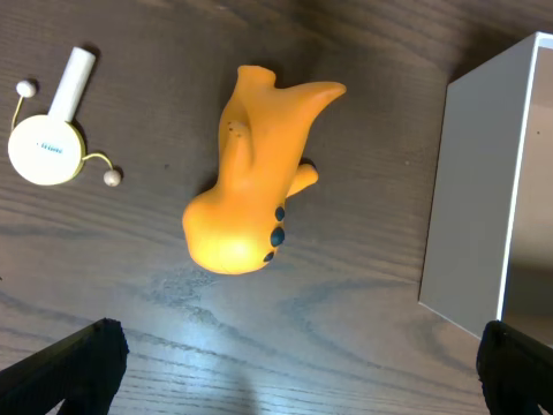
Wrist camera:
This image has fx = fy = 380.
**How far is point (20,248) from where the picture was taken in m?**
0.287 meters

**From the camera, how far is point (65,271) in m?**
0.289 meters

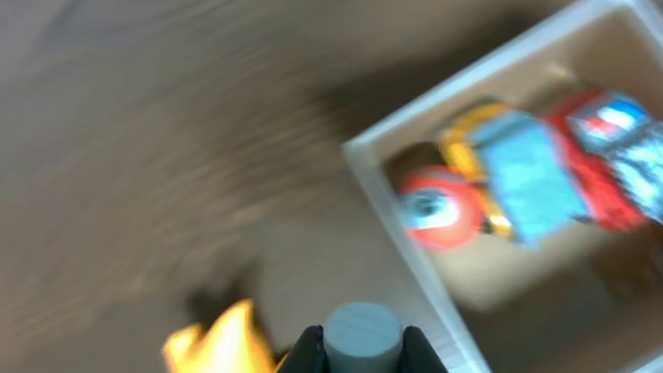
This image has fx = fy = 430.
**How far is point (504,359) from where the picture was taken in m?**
0.307 meters

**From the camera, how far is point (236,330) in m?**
0.285 meters

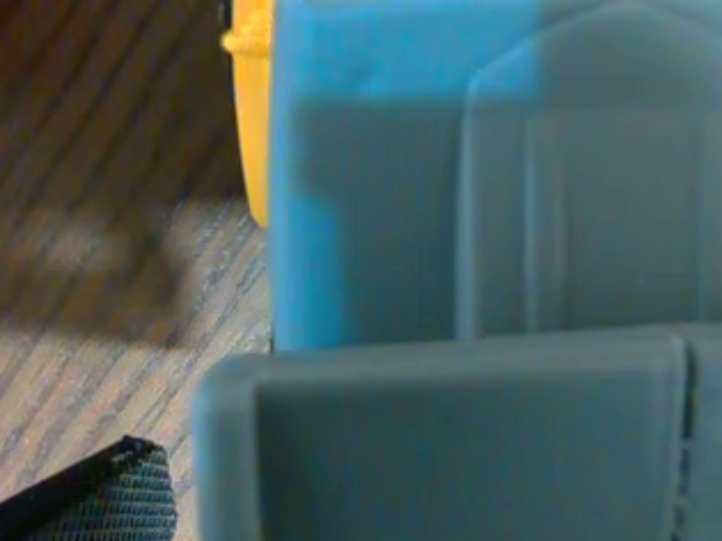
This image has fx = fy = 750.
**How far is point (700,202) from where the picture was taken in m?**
0.045 meters

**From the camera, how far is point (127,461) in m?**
0.096 meters

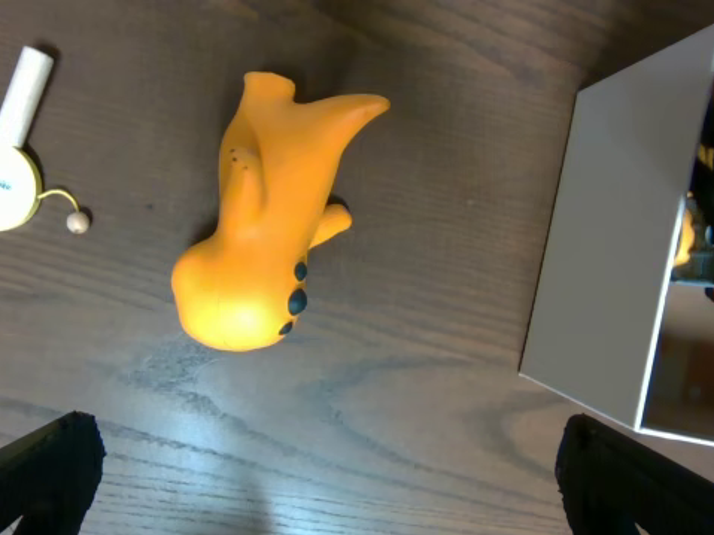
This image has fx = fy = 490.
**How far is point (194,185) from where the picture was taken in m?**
0.277 meters

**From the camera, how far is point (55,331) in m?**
0.265 meters

